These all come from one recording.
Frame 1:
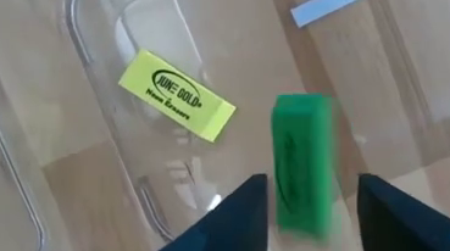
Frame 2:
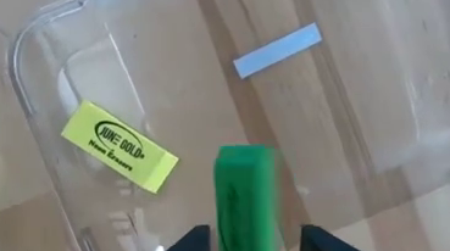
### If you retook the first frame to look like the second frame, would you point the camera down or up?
Up

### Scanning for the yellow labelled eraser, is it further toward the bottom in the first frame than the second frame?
No

